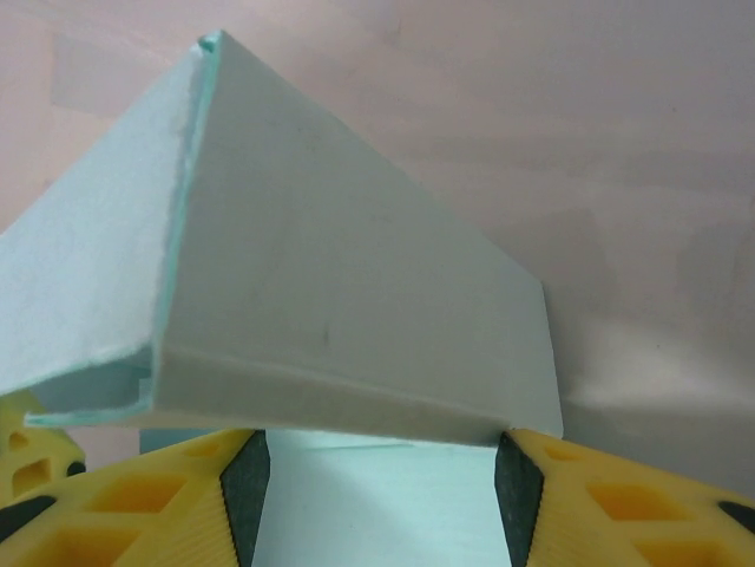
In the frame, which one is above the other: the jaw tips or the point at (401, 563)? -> the jaw tips
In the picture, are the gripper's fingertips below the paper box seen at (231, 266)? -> yes
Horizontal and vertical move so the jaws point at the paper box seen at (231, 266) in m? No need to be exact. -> left 0.02 m, then up 0.05 m
